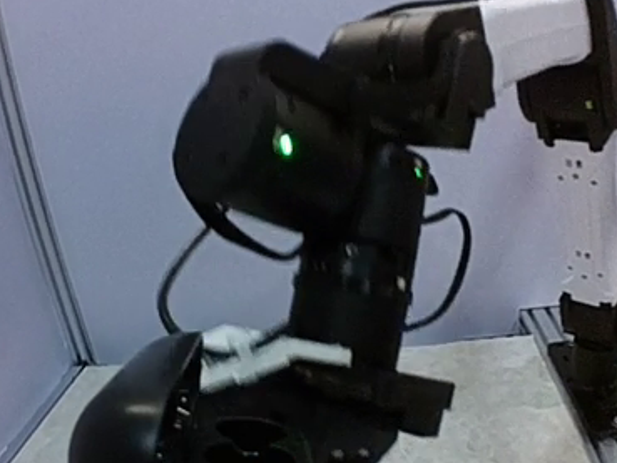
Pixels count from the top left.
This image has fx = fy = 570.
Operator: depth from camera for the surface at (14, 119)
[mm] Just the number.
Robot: 795
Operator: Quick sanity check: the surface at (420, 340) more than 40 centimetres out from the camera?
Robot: yep
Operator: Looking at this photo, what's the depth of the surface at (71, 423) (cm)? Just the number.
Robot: 70.8
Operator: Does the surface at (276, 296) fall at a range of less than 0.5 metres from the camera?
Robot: nope
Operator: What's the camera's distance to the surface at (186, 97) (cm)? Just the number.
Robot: 78.1
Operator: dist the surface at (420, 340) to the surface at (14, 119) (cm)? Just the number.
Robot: 72.2
